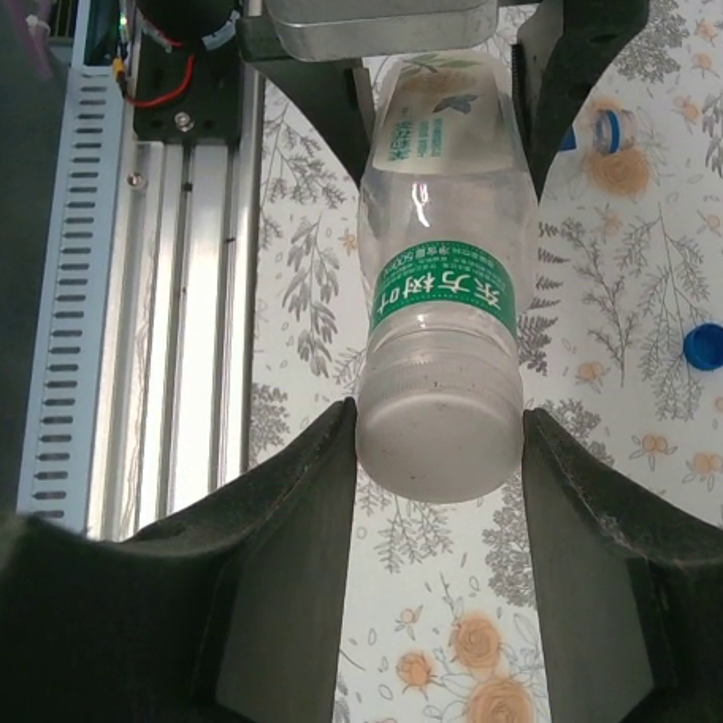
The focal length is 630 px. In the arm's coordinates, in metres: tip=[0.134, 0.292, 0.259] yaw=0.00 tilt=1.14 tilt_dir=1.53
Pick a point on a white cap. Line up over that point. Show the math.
White cap: pixel (439, 398)
Where the gripper would land: (441, 420)
Gap right in the picture ~ -0.001 m
Gap up in the picture ~ 0.003 m
Picture right, in the arm's axes = (cos(yaw), sin(yaw)) = (cos(0.00), sin(0.00)) = (1.000, 0.000)
Picture up, in the arm's axes = (-sin(yaw), cos(yaw)) = (0.000, 1.000)
Move = gap right * picture right + gap up * picture up = -0.001 * (1.000, 0.000) + 0.003 * (0.000, 1.000) = (-0.001, 0.003) m
New position = tip + move = (0.134, 0.292) + (-0.001, 0.003) = (0.133, 0.295) m
Distance to move = sqrt((-0.001)**2 + 0.003**2) = 0.003 m
Lined up to begin with (within 0.02 m)? 0.003 < 0.02, so yes
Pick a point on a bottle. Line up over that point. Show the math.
Bottle: pixel (447, 216)
Where the gripper would land: (441, 420)
Gap right in the picture ~ 0.003 m
Gap up in the picture ~ 0.061 m
Picture right, in the arm's axes = (cos(yaw), sin(yaw)) = (cos(0.00), sin(0.00)) = (1.000, 0.000)
Picture up, in the arm's axes = (-sin(yaw), cos(yaw)) = (0.000, 1.000)
Move = gap right * picture right + gap up * picture up = 0.003 * (1.000, 0.000) + 0.061 * (0.000, 1.000) = (0.003, 0.061) m
New position = tip + move = (0.134, 0.292) + (0.003, 0.061) = (0.137, 0.353) m
Distance to move = sqrt(0.003**2 + 0.061**2) = 0.061 m
Lined up to begin with (within 0.02 m)? 0.061 >= 0.02, so no
